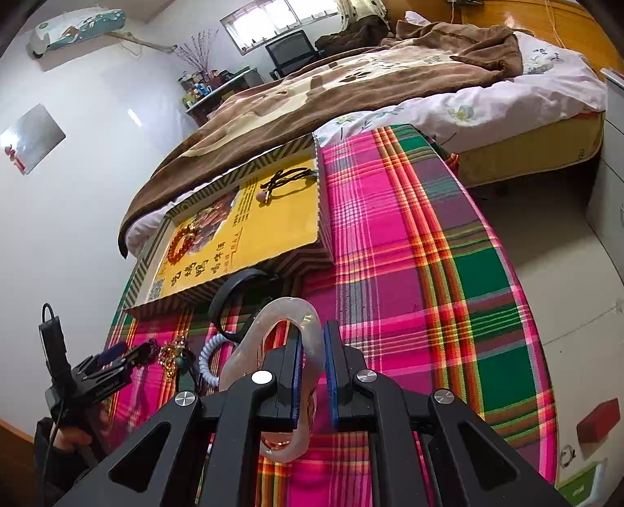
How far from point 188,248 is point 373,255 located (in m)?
0.288

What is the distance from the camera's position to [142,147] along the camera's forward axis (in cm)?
152.1

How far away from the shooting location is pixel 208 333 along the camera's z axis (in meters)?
0.234

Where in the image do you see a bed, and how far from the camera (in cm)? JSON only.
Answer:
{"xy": [394, 81], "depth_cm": 64.3}

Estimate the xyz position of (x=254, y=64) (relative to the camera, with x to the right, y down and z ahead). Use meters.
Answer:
(-0.602, -2.019, 2.057)

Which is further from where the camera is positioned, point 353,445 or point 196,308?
point 196,308

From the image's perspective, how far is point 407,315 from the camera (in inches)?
6.34

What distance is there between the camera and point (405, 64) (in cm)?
74.2

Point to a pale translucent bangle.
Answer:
(269, 323)

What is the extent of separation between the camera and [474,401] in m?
0.105

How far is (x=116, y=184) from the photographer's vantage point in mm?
1273

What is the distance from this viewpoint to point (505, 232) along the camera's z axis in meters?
0.650

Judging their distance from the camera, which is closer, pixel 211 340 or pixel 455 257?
pixel 455 257

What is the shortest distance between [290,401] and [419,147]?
305 mm

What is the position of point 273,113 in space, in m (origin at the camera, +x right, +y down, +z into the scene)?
(-0.144, -0.535, 0.842)

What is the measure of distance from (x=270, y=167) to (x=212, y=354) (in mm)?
291

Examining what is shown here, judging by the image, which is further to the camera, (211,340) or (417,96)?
(417,96)

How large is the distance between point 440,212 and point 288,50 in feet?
8.695

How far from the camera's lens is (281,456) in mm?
92
